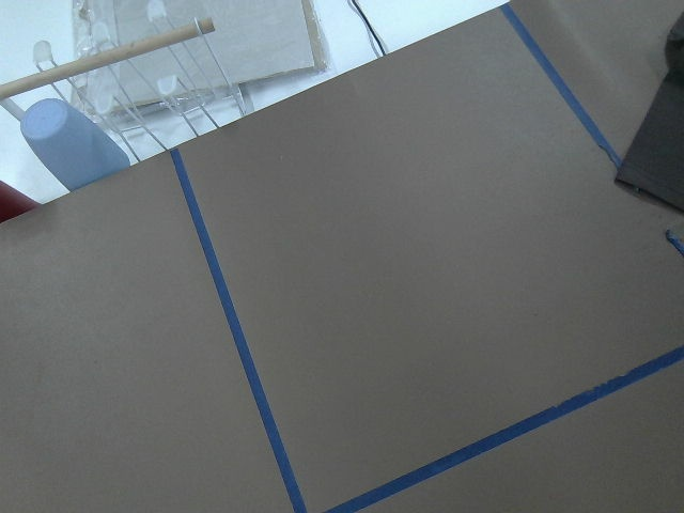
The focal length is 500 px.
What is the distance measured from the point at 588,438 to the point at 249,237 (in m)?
0.357

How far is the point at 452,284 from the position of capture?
0.467m

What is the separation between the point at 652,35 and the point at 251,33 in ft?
1.611

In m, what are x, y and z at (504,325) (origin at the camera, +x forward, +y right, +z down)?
(0.449, 0.147, 0.060)

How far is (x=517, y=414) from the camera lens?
425mm

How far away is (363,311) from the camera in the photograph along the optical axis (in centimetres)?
46.8

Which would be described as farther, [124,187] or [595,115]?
[124,187]

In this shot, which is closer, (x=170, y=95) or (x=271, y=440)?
(x=271, y=440)

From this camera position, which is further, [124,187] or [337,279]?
[124,187]

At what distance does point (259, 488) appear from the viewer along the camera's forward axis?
1.411 feet

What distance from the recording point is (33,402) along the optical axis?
18.77 inches

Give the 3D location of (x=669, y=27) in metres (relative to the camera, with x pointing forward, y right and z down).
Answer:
(0.526, 0.349, -0.248)

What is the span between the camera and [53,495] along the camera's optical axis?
0.448 metres

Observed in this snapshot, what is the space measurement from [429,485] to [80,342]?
0.356 metres

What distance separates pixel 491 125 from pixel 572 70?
10.8 cm

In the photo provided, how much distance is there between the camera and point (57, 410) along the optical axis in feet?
1.547

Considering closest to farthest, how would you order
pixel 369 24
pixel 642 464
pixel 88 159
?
pixel 642 464 < pixel 88 159 < pixel 369 24

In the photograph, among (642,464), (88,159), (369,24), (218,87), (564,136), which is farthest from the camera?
(369,24)

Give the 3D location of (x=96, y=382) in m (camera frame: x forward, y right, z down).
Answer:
(0.476, -0.236, 0.118)

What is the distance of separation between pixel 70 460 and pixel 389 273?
343mm

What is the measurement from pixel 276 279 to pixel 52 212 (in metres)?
0.265

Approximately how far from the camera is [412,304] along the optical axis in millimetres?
465

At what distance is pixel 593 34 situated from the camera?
53.2 cm
